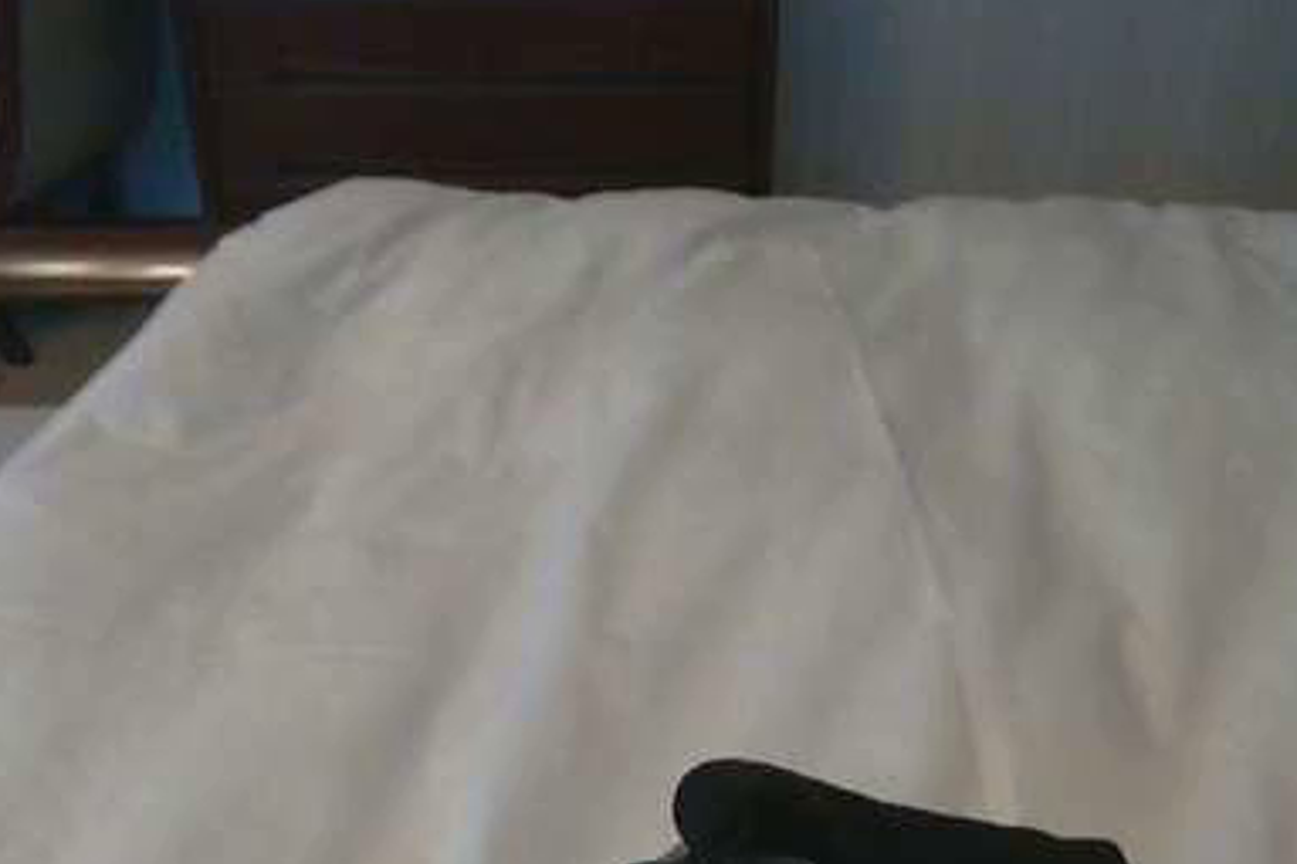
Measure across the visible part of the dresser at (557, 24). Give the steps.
Physical size ≈ 111.6 cm
Edge pixels: (180, 38), (776, 16)
Size in the image = √((776 − 180)² + (38 − 16)²) = 596 px
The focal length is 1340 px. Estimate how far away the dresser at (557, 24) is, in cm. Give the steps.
Depth = focal length × physical size / size in the image = 1340 × 111.6 / 596 = 250.9 cm
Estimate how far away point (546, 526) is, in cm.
64.4
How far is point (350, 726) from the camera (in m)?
0.509
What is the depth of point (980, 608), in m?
0.570
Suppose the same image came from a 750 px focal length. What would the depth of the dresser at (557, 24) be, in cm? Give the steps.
Depth = focal length × physical size / size in the image = 750 × 111.6 / 596 = 140.4 cm
